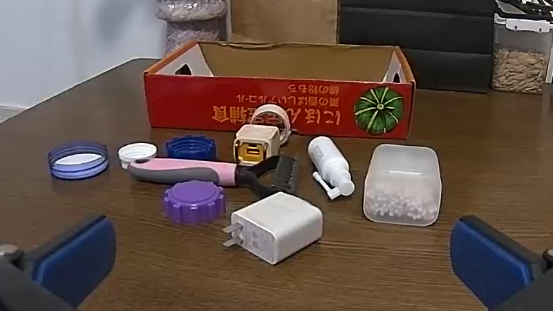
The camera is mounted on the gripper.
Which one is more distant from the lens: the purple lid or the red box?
the red box
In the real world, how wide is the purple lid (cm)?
5.3 centimeters
